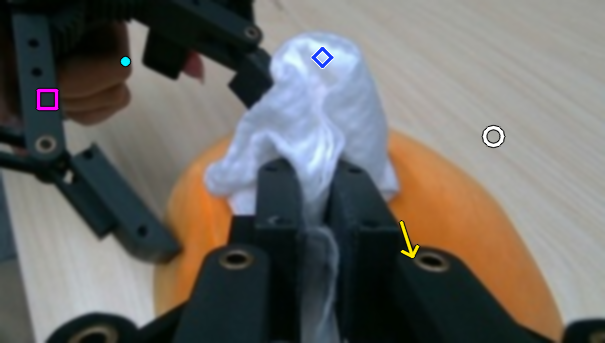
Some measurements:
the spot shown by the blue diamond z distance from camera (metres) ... 0.115
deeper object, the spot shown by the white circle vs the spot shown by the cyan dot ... spot shown by the white circle
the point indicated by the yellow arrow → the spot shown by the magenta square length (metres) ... 0.116
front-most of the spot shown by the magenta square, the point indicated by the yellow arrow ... point indicated by the yellow arrow
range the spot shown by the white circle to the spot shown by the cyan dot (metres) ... 0.233
